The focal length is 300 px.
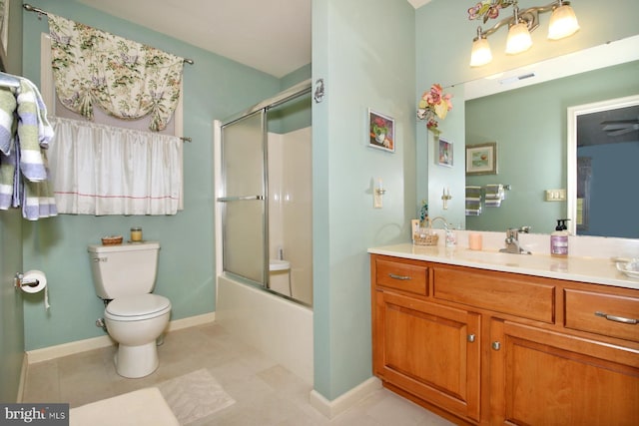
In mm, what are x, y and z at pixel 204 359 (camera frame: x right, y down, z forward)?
(-839, 1068, 2172)

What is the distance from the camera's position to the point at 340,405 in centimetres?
162

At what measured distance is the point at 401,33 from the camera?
2109mm

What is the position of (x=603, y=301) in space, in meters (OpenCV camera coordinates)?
(1.02, 0.32, 1.08)

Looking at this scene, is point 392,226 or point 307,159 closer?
point 392,226

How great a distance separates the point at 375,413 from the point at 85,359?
2.07 m

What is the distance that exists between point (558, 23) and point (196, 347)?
310cm

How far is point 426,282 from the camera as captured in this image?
61.3 inches

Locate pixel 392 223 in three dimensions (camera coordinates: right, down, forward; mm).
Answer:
(493, 74, 2006)

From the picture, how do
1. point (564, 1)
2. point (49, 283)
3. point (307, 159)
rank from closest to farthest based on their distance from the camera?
point (564, 1)
point (49, 283)
point (307, 159)

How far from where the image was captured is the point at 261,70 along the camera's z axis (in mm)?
3289

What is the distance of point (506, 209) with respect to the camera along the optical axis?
1.81 m

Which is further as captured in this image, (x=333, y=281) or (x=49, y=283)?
(x=49, y=283)

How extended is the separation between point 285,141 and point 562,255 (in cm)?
257

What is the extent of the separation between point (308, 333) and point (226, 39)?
2.57 meters

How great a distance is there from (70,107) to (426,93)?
2520mm

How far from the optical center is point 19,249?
71.4 inches

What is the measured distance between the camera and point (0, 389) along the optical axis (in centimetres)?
110

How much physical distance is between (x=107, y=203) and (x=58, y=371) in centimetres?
117

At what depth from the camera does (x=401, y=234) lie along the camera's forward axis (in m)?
2.10

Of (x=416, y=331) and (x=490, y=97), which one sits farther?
(x=490, y=97)

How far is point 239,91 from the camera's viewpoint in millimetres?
3121

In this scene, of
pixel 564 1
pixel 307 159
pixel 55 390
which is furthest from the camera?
pixel 307 159
